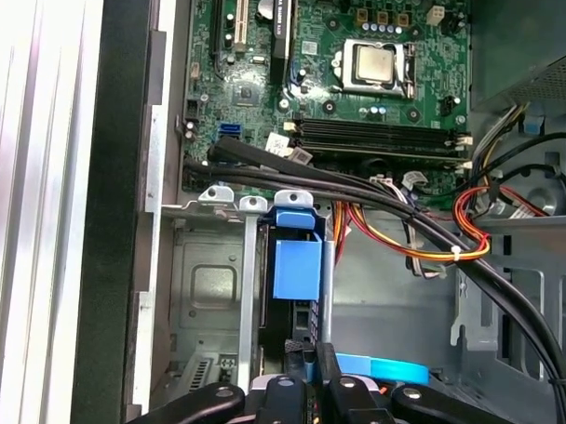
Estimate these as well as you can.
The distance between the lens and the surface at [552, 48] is 243 millimetres.
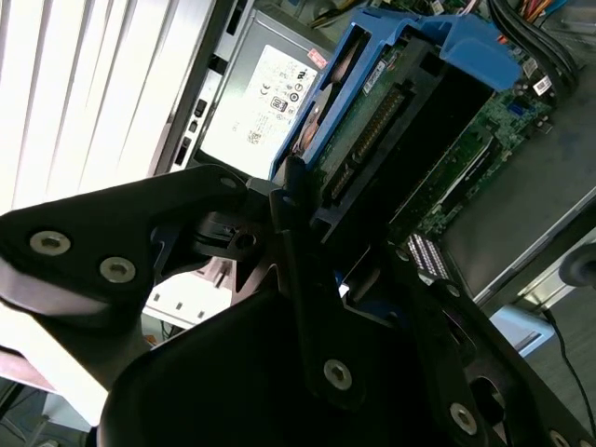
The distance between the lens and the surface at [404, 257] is 125 millimetres.
